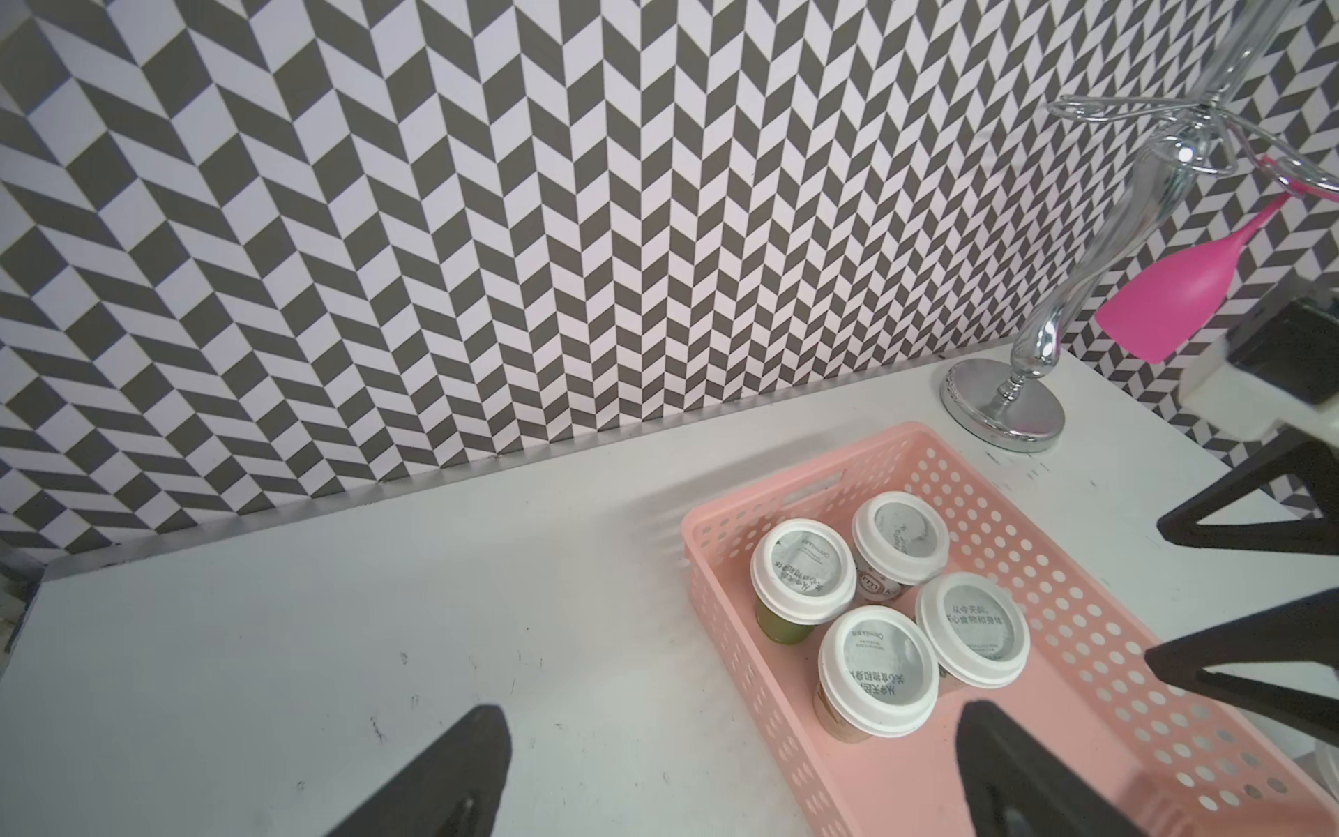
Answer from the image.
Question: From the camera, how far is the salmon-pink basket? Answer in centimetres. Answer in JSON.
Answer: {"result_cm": 31.9}

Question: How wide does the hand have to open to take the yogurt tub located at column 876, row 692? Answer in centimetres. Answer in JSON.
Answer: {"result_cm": 7.1}

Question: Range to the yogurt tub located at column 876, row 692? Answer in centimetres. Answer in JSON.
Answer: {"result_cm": 28.1}

